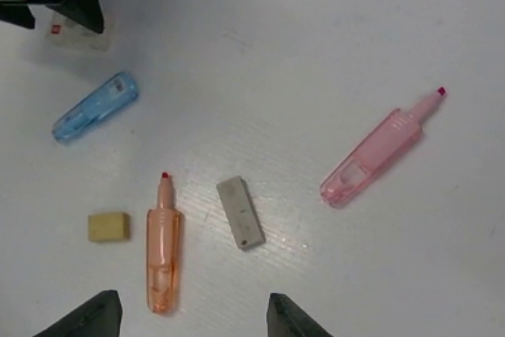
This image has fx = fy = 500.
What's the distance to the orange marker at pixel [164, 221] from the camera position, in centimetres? 39.4 centimetres.
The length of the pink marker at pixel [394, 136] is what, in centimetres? 11.6 centimetres.
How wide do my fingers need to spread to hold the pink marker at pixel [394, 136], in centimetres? 2.6 centimetres.
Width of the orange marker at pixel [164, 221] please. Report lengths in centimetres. 2.6 centimetres.
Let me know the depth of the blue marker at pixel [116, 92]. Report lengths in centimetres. 41.7 centimetres.
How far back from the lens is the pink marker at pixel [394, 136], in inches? 13.9 inches.
